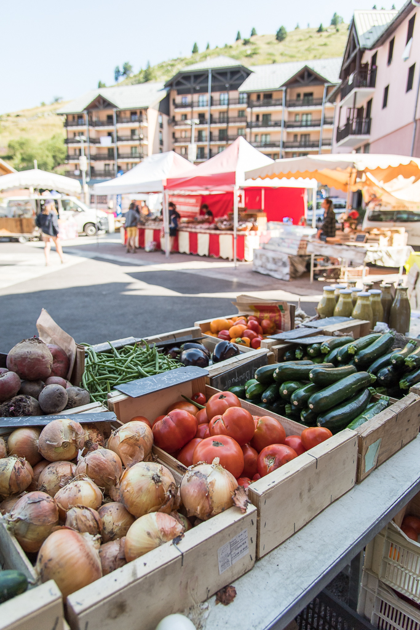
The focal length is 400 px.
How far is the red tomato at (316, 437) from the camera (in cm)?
193.3
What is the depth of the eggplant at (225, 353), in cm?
318.2
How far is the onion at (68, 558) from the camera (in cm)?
115.8
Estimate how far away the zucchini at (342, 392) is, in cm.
227.9
